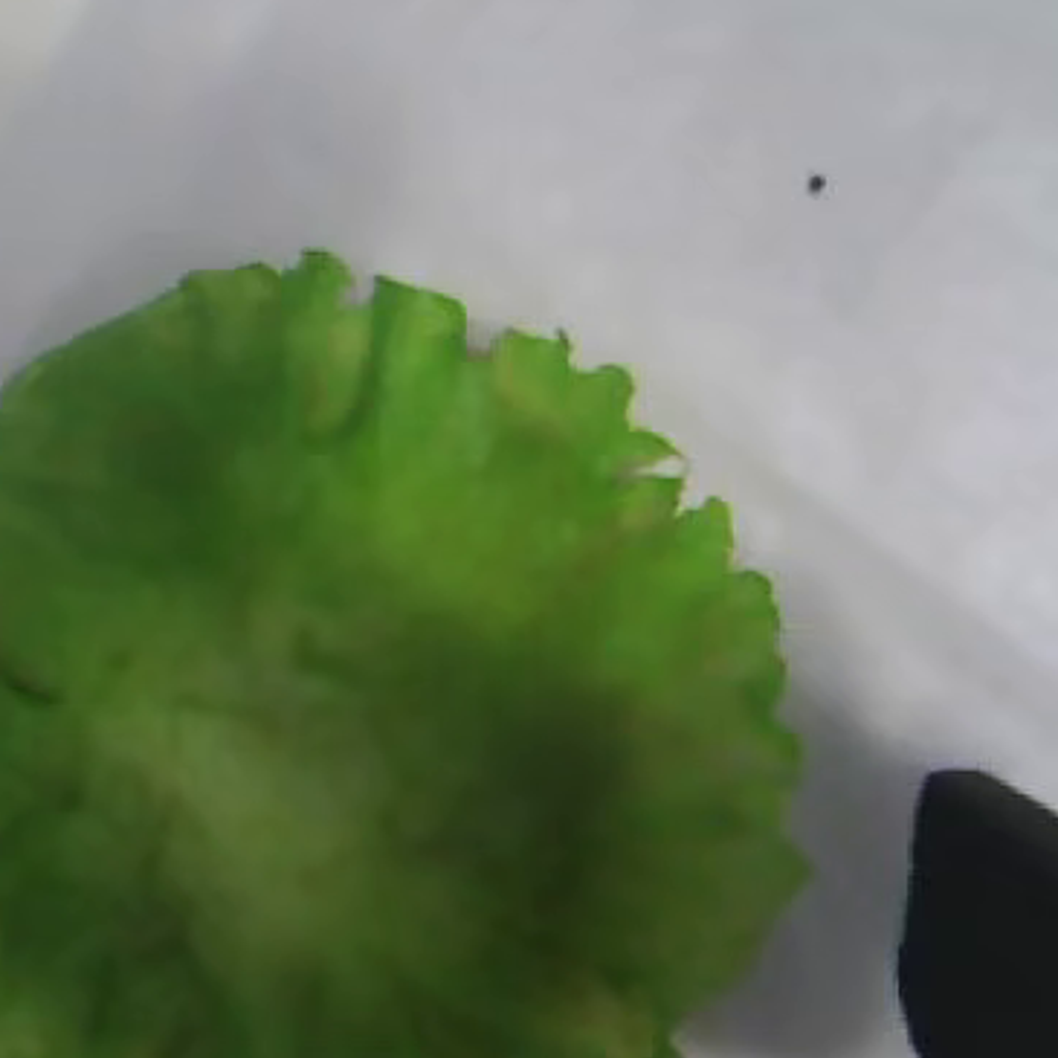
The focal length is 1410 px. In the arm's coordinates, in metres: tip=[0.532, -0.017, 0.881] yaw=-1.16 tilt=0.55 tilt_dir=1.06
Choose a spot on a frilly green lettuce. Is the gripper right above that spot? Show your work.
Frilly green lettuce: pixel (334, 772)
Going straight down, the gripper lands at: (545, 866)
Error right in the picture ~ -0.024 m
Error up in the picture ~ 0.009 m
Picture right, in the arm's axes = (cos(yaw), sin(yaw)) = (cos(-1.16), sin(-1.16)) = (0.399, -0.917)
Picture up, in the arm's axes = (-sin(yaw), cos(yaw)) = (0.917, 0.399)
Move = error right * picture right + error up * picture up = -0.024 * (0.399, -0.917) + 0.009 * (0.917, 0.399) = (-0.001, 0.026) m
Goal = tip + move = (0.532, -0.017) + (-0.001, 0.026) = (0.531, 0.009) m
Length of the move = sqrt((-0.001)**2 + 0.026**2) = 0.026 m
Lined up (within 0.02 m)? 0.026 >= 0.02, so no
